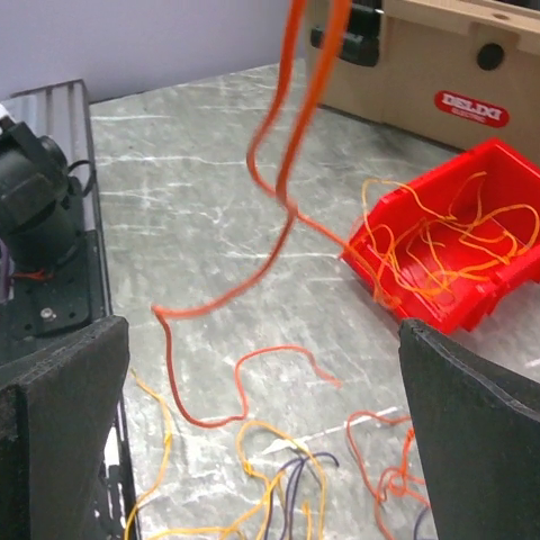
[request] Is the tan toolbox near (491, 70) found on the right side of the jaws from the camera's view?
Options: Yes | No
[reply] Yes
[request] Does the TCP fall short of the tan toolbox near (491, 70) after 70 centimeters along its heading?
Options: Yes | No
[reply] No
